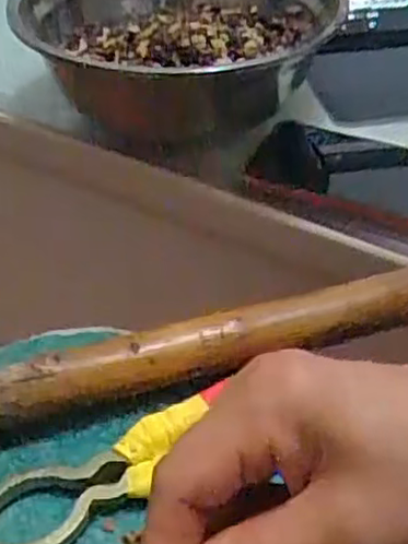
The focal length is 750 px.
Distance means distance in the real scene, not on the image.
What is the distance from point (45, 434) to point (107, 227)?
0.266 metres

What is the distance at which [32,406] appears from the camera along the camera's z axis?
0.326 metres

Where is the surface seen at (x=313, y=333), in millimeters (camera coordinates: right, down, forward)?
(53, 30, 361)

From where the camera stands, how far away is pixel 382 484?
8.35 inches

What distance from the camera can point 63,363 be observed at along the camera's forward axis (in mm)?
336

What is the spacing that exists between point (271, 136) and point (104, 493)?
0.964 ft

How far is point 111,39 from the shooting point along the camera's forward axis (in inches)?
21.58

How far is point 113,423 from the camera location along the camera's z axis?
1.130 feet

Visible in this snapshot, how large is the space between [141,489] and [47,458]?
0.051 m

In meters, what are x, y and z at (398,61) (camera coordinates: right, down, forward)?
(0.159, -0.171, 0.610)

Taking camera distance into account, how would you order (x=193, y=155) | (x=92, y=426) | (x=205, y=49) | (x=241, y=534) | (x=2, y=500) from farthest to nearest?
(x=193, y=155) → (x=205, y=49) → (x=92, y=426) → (x=2, y=500) → (x=241, y=534)

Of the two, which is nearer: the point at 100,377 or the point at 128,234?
the point at 100,377

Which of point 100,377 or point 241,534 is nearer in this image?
point 241,534

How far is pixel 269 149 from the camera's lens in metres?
0.530

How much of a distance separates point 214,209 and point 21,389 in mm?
212

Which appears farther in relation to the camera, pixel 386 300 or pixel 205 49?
pixel 205 49

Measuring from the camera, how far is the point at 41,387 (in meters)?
0.328

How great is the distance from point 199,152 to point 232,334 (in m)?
0.202

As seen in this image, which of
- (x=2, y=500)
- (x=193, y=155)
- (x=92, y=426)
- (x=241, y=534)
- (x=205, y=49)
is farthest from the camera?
(x=193, y=155)

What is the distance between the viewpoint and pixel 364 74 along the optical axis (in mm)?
605

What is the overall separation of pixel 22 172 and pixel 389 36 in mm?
313

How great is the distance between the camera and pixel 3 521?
0.310 meters

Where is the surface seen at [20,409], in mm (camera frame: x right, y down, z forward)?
(-80, 60, 325)
